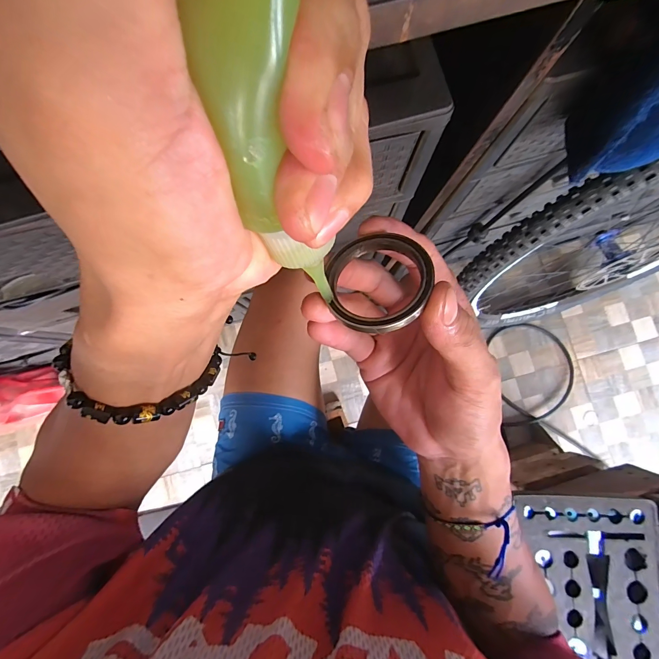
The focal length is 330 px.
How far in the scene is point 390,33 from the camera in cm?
19.4

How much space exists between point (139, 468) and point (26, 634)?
86 millimetres

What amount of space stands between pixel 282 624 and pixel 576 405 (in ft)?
3.719

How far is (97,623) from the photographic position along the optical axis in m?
0.199

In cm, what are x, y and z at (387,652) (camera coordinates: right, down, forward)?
(3.5, 19.6, 20.3)

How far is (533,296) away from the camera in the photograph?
3.240 feet

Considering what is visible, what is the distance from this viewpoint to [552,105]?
354mm

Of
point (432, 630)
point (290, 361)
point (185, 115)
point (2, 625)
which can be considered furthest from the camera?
point (290, 361)

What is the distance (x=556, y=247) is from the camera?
102.4cm

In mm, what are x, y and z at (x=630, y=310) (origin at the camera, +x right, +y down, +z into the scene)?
(924, -58, 1025)

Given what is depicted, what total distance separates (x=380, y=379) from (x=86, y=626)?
223 millimetres

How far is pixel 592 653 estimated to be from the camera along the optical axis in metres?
0.549

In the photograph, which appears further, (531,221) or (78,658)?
(531,221)

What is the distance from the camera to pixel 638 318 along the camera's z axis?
40.31 inches

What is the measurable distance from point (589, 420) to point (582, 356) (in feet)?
0.639

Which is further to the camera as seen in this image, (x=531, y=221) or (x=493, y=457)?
(x=531, y=221)

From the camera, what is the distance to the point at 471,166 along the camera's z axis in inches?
17.64

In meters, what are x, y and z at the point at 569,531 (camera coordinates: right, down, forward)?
(0.410, 0.345, 0.570)

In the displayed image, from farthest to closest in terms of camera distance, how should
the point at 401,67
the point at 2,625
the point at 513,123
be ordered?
the point at 513,123, the point at 401,67, the point at 2,625

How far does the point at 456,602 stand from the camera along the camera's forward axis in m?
0.291

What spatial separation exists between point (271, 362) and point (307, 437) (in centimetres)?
13.2

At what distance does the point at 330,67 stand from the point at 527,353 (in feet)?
3.843

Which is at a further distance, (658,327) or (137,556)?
(658,327)
